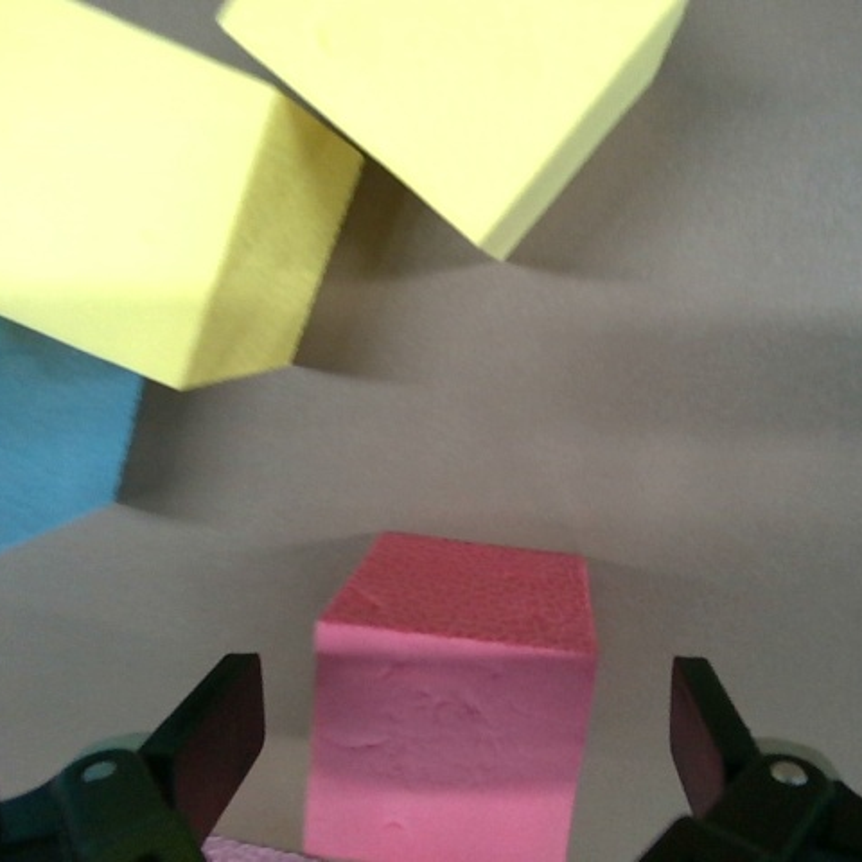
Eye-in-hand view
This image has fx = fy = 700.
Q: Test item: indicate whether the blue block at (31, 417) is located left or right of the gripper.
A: Left.
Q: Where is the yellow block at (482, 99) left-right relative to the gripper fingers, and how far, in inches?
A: 0.2 in to the right.
